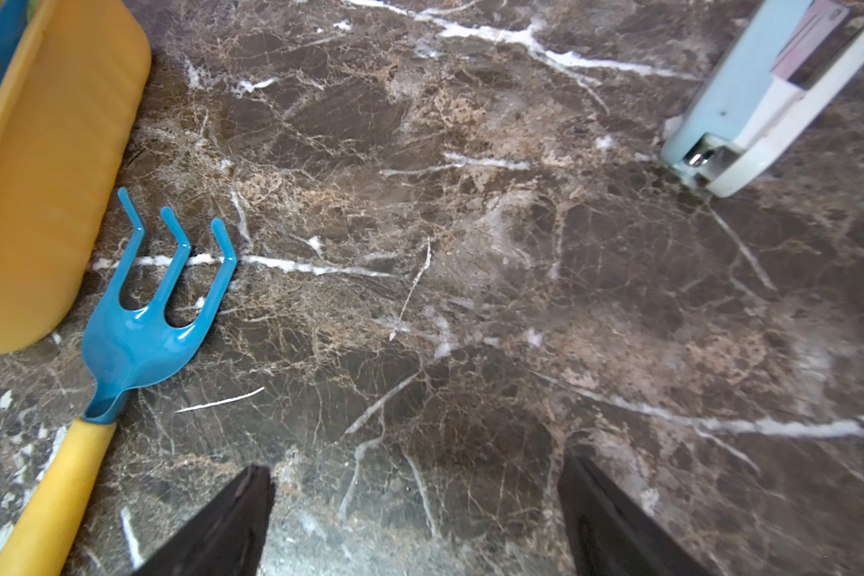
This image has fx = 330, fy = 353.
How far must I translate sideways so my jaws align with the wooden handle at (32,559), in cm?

It comes to 17.5 cm left.

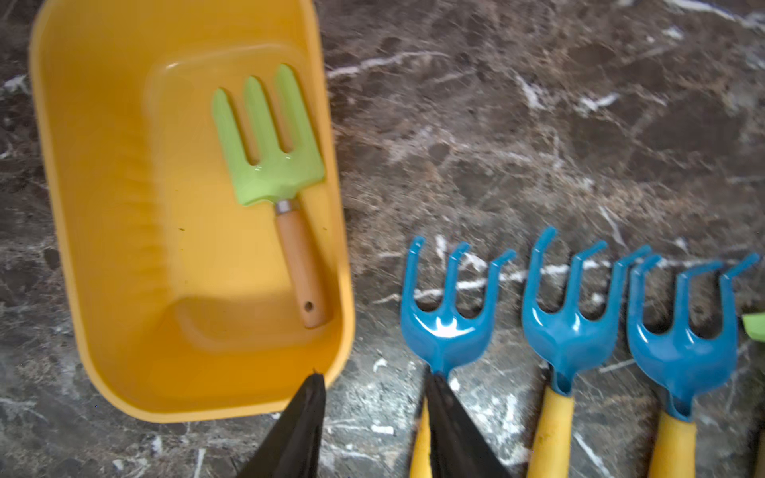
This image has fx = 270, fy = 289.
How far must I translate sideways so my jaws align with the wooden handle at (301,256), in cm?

It comes to 5.2 cm left.

